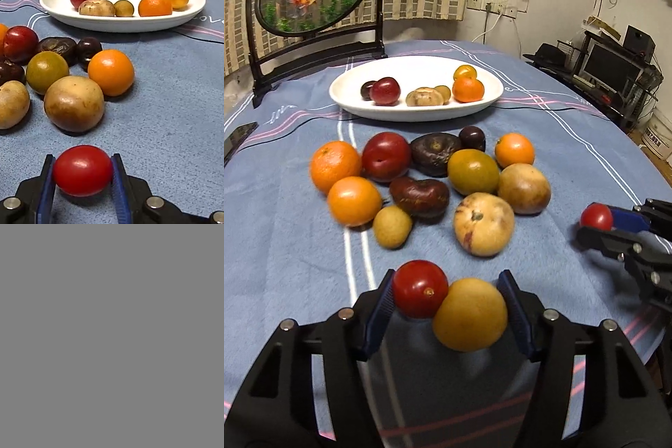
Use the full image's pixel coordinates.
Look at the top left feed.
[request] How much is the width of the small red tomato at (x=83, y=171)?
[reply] about 3.0 centimeters
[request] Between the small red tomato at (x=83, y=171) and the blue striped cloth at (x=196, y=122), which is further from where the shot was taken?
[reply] the blue striped cloth
